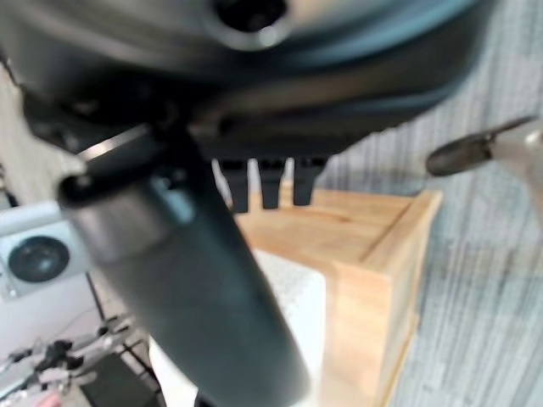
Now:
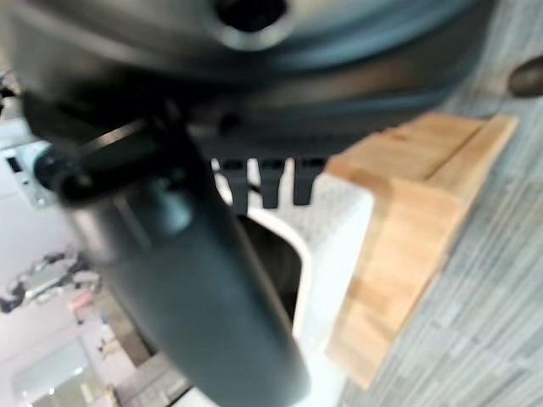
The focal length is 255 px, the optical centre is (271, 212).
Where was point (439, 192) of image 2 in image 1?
[371, 272]
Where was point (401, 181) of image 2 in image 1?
[341, 263]
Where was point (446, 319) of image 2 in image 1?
[435, 380]
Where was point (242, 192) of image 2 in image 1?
on the gripper
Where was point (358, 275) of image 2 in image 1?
[327, 352]
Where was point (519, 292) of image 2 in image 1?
[491, 344]
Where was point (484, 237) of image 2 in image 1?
[445, 294]
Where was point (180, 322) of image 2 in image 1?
on the gripper
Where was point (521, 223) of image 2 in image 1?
[471, 278]
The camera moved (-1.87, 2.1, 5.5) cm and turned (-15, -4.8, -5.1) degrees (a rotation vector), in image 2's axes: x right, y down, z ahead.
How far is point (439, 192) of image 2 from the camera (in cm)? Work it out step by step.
Match in image 1: (371, 272)
Lens distortion: small
Corrected for the turn = (371, 272) rotated by (15, 4.8, 5.1) degrees = (390, 215)
Shift in x = 390 - 439 = -49 px
Pixels from centre = 390 - 271 = 119 px
Depth = (focal length * move right - pixels from centre * move ahead) / shift = (255 * (-1.87) - 119 * 5.5) / (-49) = (-476.85 - 654.5) / (-49) = -1131.35 / (-49) = 23.1 cm
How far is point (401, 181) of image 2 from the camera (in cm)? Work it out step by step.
Match in image 1: (341, 263)
Lens distortion: small
Corrected for the turn = (341, 263) rotated by (15, 4.8, 5.1) degrees = (361, 203)
Shift in x = 361 - 401 = -40 px
Pixels from centre = 361 - 271 = 90 px
Depth = (focal length * move right - pixels from centre * move ahead) / shift = (255 * (-1.87) - 90 * 5.5) / (-40) = (-476.85 - 495) / (-40) = -971.85 / (-40) = 24.3 cm
